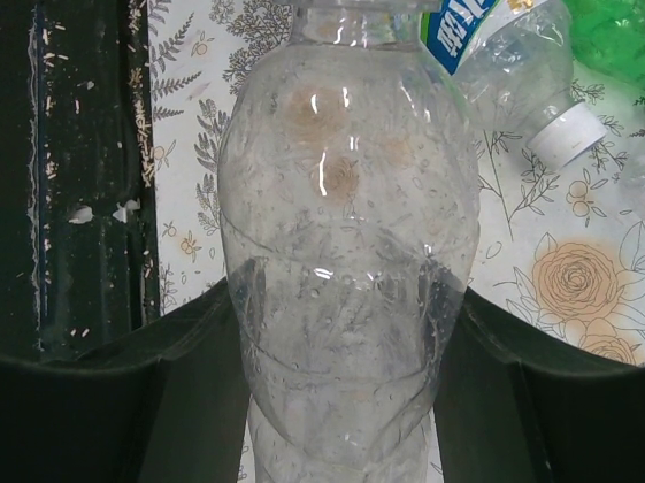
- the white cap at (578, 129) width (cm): 2
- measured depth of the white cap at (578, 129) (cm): 19
